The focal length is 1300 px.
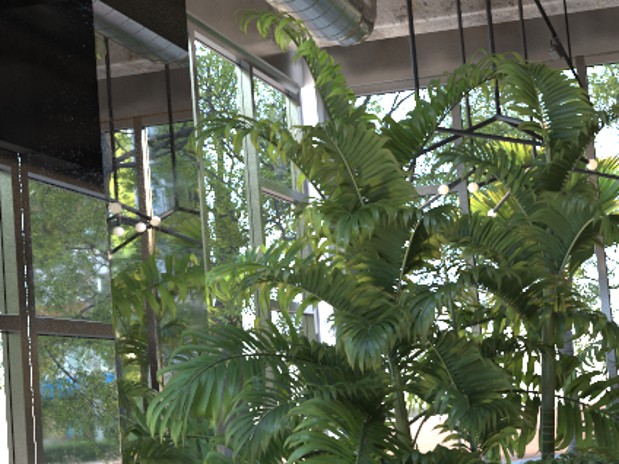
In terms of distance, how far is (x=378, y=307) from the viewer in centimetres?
585

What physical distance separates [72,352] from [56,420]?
29 cm

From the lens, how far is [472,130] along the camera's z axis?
6.92 metres

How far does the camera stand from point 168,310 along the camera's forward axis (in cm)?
622

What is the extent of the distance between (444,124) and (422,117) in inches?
139

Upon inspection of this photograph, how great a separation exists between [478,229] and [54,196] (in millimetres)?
1902

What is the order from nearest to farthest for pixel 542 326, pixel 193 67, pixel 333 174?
pixel 542 326, pixel 333 174, pixel 193 67

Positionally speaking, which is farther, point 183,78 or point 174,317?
point 183,78

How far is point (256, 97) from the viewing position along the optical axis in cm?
907

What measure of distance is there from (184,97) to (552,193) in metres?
2.14

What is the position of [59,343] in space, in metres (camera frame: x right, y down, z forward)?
(-1.04, 0.47, 5.74)

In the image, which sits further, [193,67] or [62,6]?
[193,67]

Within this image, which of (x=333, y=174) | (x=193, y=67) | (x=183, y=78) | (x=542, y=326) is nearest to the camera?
(x=542, y=326)

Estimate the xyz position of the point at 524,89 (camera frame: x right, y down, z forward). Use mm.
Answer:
(974, -651, 5849)

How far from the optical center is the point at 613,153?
928 cm

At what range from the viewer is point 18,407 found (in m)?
5.69

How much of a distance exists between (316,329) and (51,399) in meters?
3.98

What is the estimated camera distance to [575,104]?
5.84 m

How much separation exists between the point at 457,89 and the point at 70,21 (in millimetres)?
1927

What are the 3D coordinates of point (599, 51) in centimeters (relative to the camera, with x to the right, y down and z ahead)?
(210, -132, 929)

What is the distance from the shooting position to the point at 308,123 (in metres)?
9.76

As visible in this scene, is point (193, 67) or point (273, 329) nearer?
point (273, 329)

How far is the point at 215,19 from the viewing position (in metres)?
8.22
